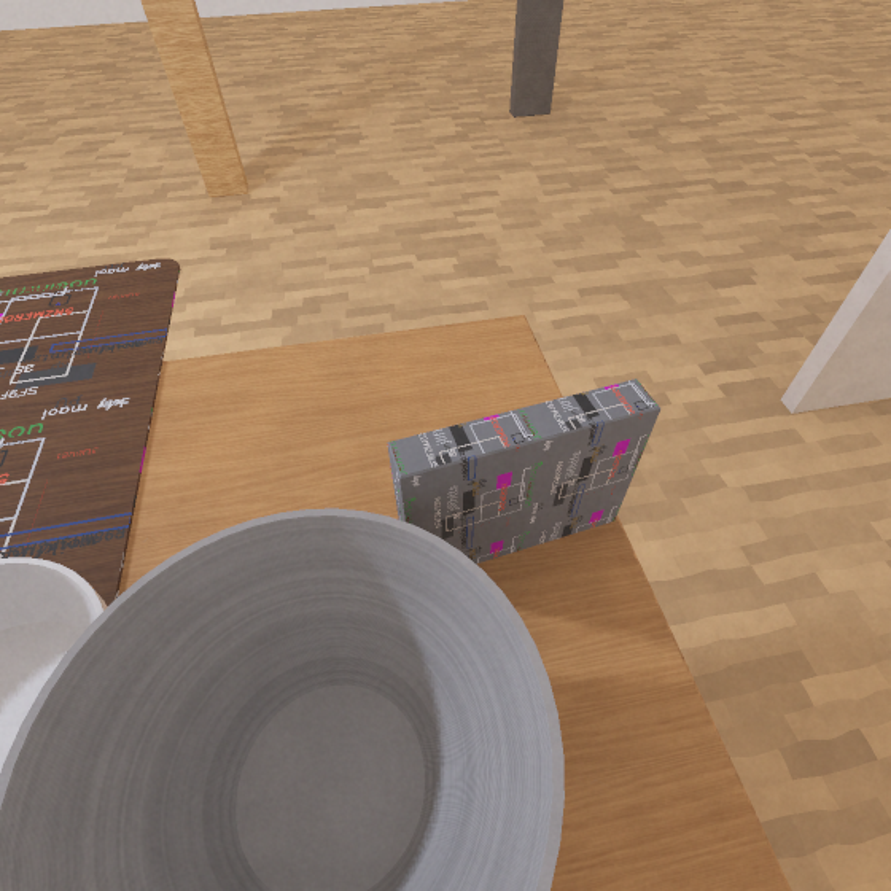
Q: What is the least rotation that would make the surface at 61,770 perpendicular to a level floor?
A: 27 degrees.
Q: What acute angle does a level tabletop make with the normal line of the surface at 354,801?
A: 90 degrees.
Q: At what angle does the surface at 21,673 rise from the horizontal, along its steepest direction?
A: 0 degrees.
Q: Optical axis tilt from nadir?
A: 40 degrees.
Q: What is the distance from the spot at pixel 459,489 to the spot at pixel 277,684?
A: 111 mm.
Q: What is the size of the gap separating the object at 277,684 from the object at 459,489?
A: 11 mm.
